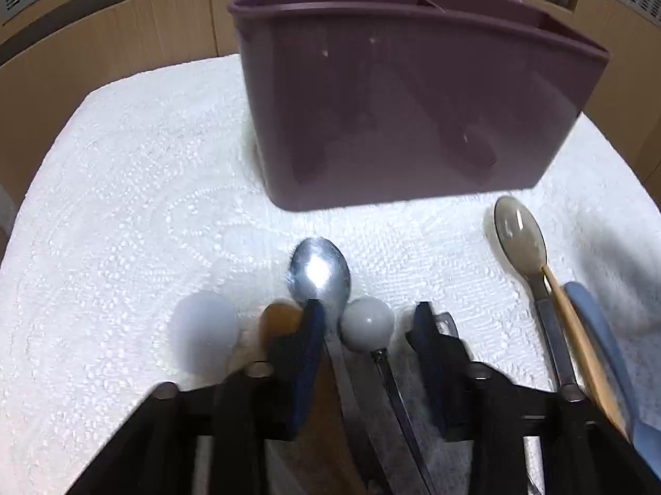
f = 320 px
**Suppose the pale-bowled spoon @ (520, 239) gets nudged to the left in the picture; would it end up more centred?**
yes

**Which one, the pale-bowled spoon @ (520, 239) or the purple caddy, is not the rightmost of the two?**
the purple caddy

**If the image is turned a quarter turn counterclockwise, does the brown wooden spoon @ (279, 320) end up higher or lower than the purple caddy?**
lower

